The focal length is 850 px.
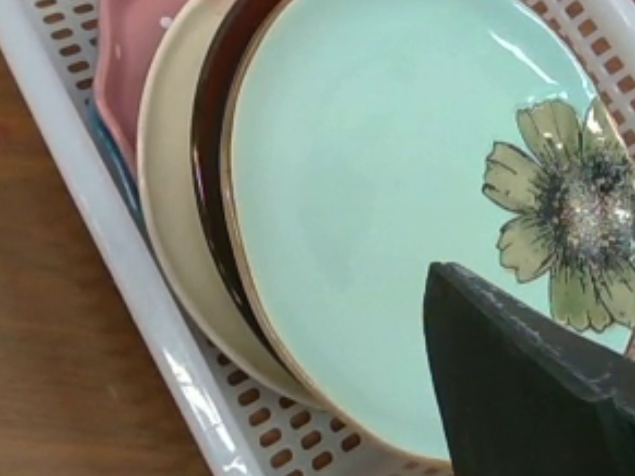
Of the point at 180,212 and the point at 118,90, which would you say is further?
the point at 118,90

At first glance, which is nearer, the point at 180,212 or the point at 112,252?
the point at 112,252

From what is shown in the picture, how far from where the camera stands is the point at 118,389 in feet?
1.175

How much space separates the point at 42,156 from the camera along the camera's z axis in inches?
14.76

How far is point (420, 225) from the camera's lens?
0.337 metres

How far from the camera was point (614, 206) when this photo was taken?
1.245ft

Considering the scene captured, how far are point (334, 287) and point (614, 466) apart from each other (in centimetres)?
22.1

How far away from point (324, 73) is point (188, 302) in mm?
100

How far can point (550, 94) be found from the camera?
37.7 cm

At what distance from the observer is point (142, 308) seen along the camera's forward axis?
0.870 feet

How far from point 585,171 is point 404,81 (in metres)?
0.093

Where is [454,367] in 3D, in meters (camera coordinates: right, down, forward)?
(0.021, 0.019, 0.136)

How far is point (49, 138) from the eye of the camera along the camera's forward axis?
0.271 m

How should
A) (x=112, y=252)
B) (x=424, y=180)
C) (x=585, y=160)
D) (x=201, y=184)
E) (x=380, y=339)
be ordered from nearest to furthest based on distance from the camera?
(x=112, y=252) < (x=201, y=184) < (x=380, y=339) < (x=424, y=180) < (x=585, y=160)

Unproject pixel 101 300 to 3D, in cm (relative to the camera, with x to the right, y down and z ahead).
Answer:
(-9.4, 2.7, 36.6)

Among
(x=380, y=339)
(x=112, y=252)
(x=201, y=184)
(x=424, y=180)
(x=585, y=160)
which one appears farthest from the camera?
(x=585, y=160)

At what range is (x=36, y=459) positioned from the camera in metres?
0.338

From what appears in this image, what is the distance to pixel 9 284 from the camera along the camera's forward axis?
353mm

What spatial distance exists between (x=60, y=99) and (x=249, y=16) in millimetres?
76

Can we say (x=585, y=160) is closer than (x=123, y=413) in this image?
No

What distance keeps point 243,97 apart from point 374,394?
4.36 inches

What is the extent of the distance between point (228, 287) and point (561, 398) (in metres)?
0.203

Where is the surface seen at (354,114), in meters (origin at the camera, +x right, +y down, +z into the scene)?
(0.014, -0.048, 0.328)
